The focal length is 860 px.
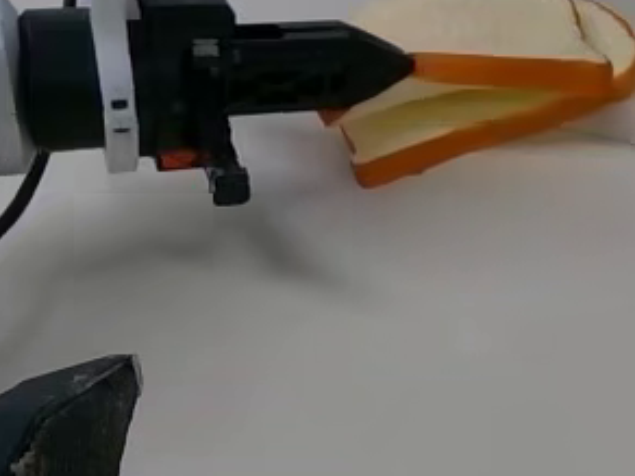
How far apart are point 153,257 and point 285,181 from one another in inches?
2.52

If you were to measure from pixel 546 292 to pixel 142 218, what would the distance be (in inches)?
6.63

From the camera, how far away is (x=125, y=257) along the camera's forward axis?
0.336 metres

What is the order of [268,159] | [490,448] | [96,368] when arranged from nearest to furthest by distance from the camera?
[96,368]
[490,448]
[268,159]

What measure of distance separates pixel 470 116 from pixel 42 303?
18.0 cm

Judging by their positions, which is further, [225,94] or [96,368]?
[225,94]

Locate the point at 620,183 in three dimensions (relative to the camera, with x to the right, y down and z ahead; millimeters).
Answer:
(111, -20, 312)

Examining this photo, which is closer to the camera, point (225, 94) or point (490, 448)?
point (490, 448)

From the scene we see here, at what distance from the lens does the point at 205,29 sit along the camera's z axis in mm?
291

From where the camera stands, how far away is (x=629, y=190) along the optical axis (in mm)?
309

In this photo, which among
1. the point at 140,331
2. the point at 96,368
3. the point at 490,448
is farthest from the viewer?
the point at 140,331

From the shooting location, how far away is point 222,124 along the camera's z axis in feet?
0.986

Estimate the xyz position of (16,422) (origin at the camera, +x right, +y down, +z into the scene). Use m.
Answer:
(-0.026, 0.016, 0.075)

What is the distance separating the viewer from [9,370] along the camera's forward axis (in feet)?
0.976

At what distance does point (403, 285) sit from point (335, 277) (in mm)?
25

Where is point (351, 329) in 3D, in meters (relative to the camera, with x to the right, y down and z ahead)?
(0.011, 0.030, 0.275)

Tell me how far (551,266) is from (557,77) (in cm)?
9.3

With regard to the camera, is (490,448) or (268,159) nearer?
(490,448)

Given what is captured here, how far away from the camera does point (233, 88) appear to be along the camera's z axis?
301 mm

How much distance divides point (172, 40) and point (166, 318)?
94 millimetres

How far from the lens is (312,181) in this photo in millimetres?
354

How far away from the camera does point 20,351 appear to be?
0.996ft

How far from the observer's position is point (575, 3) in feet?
1.307
